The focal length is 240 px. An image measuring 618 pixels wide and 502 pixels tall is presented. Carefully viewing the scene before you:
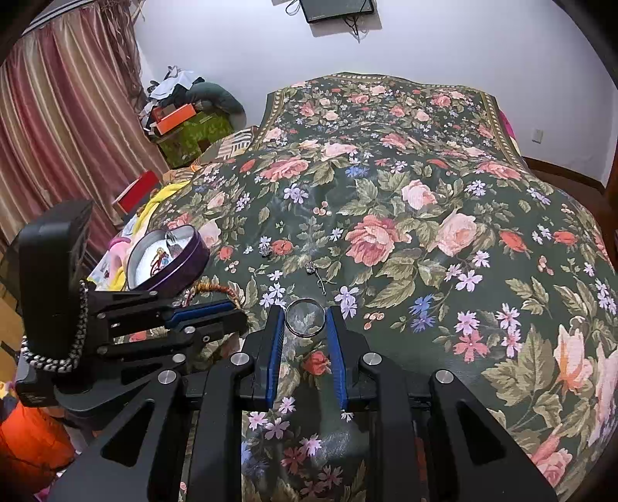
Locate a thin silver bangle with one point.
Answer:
(305, 317)

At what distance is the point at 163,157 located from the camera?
1.560 metres

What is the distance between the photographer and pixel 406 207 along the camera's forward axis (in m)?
0.199

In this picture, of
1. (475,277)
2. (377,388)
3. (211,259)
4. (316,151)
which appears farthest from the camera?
(316,151)

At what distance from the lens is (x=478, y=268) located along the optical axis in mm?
107

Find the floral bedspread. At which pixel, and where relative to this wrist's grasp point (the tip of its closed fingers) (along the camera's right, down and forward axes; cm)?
(425,232), offset (9.6, -5.5, 3.9)

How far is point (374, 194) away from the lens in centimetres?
22.1

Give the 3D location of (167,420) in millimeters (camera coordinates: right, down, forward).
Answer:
(-38, 46, 47)

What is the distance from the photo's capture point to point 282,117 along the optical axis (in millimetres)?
598

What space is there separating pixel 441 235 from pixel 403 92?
0.631 meters

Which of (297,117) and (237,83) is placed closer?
(297,117)

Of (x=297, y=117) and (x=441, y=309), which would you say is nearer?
(x=441, y=309)

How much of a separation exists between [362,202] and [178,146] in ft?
5.583

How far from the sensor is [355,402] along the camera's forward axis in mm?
64

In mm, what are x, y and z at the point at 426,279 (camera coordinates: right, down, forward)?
(79, 15, 136)

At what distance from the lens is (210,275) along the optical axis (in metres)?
0.231

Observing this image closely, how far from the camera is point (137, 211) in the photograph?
2.670ft

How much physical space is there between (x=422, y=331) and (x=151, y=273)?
0.812 feet

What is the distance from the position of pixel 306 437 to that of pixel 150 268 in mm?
224
